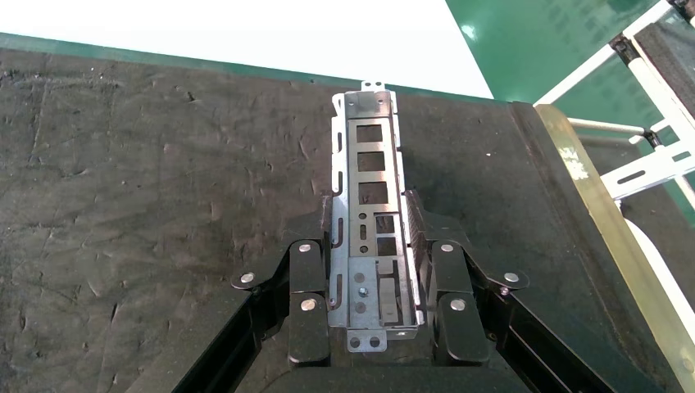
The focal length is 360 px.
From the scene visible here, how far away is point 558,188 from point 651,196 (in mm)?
1300

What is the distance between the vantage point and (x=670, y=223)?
1206 millimetres

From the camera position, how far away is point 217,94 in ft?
0.619

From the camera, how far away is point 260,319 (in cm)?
10.5

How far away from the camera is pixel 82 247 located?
0.437ft

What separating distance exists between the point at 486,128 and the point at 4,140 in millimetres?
283

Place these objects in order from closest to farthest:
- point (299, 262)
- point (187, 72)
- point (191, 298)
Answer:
point (299, 262), point (191, 298), point (187, 72)

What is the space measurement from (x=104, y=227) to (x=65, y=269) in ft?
0.064

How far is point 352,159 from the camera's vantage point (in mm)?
173

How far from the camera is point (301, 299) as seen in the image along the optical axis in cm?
9.7

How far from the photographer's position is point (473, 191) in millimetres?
242

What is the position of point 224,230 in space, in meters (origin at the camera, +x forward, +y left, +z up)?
(0.158, 0.055, -0.013)

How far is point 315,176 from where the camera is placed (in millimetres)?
192

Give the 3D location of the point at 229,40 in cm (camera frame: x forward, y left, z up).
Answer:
(27.2, 9.1, 12.3)

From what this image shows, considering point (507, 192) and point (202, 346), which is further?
point (507, 192)

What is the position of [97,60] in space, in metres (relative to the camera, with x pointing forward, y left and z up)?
(0.170, 0.121, 0.067)

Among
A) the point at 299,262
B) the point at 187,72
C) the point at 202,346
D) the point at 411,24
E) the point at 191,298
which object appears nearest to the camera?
the point at 202,346

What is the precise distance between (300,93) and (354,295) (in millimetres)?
129

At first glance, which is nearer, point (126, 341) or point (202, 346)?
point (202, 346)

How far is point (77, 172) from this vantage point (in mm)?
144

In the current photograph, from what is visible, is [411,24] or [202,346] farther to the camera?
[411,24]

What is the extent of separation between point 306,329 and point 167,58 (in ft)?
0.552

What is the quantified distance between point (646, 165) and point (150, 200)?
0.461 metres
